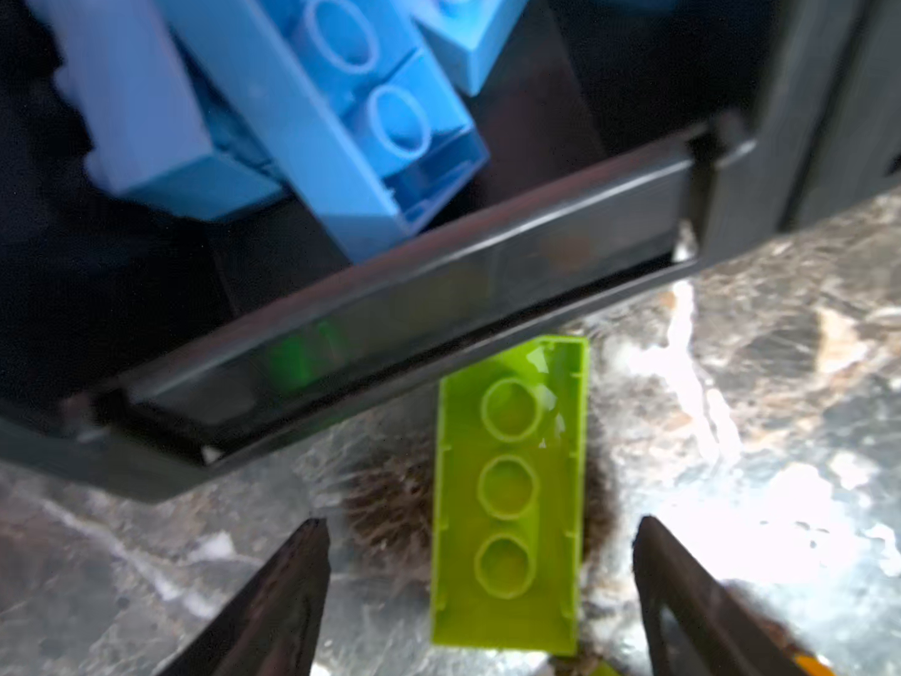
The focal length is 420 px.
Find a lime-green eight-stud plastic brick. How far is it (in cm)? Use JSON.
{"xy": [511, 402], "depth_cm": 9.5}
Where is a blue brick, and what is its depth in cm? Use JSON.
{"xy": [153, 162], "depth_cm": 7.4}
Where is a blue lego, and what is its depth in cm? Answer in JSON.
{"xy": [286, 16], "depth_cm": 7.2}
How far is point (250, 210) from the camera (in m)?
0.101
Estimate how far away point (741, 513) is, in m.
0.104
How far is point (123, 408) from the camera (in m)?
0.062
